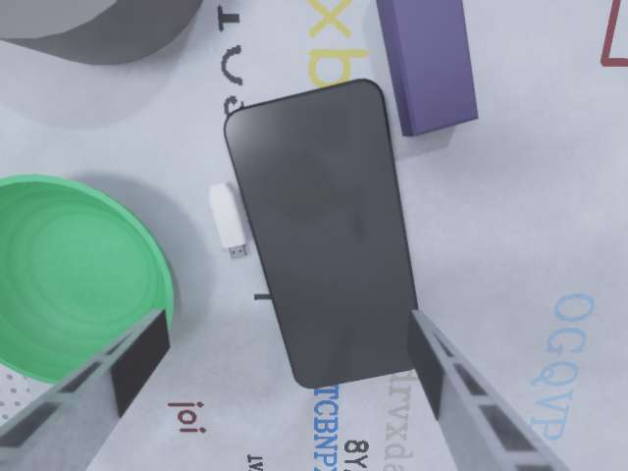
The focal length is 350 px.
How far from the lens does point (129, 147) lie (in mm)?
170

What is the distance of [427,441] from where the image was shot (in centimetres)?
22.0

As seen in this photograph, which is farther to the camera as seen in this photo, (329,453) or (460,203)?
(329,453)

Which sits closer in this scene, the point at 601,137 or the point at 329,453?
the point at 601,137

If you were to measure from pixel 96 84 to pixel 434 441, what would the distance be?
270mm

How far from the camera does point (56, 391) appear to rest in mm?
78

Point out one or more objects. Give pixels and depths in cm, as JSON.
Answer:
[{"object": "plug", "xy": [228, 219], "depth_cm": 17.2}, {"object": "bowl", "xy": [72, 274], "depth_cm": 18.4}, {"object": "phone", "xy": [328, 229], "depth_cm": 17.3}, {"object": "block", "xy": [428, 63], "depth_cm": 14.0}]

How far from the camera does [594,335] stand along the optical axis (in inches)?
7.86

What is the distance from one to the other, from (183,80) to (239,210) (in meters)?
0.064

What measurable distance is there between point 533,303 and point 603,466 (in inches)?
5.23

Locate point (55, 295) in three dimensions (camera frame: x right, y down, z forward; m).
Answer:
(-0.137, 0.032, 0.187)

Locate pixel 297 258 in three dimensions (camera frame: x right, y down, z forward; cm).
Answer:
(-0.8, 1.2, 17.7)

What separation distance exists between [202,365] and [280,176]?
120mm

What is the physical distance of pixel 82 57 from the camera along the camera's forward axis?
143 mm

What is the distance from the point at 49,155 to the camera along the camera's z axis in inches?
6.73

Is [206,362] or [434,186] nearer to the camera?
[434,186]

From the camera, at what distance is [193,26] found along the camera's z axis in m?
0.156

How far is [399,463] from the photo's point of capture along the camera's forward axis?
0.225 m
